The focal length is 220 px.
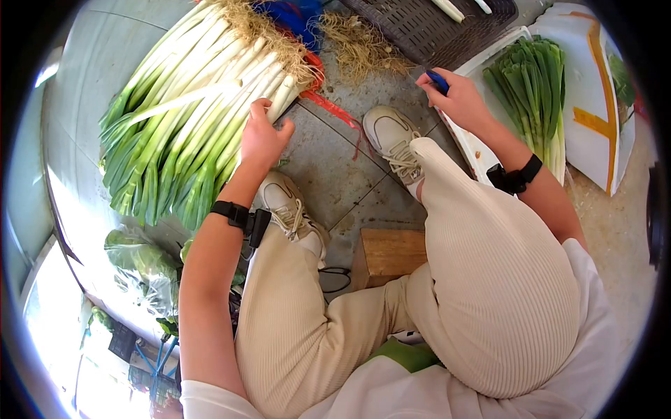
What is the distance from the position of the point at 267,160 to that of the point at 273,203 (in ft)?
0.625

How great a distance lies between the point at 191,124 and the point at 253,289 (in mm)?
348

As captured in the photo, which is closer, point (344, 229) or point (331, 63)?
point (331, 63)

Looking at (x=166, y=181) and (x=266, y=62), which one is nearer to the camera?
(x=266, y=62)

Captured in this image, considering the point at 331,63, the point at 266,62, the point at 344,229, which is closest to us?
the point at 266,62

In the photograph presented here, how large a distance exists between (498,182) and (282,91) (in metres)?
0.422

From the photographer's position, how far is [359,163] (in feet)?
1.735

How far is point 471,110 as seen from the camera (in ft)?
0.788

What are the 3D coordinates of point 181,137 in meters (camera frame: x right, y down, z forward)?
(-0.324, -0.168, 0.344)

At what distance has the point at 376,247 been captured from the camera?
58.4 centimetres

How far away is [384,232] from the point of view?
0.638 meters

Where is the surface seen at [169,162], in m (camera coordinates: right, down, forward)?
(-0.377, -0.124, 0.367)

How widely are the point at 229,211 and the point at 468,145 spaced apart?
564 millimetres

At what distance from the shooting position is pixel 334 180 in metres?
0.554

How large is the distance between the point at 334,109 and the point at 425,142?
0.239 metres

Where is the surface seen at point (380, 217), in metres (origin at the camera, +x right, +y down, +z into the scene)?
(0.135, 0.000, 0.637)

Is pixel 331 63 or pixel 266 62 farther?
pixel 331 63

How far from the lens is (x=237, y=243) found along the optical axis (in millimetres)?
331

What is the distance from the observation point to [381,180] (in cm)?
56.2

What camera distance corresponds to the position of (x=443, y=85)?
0.255 meters

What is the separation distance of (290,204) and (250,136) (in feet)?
0.722

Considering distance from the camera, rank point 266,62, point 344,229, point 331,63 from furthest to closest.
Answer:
point 344,229 → point 331,63 → point 266,62

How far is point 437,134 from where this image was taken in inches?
18.98
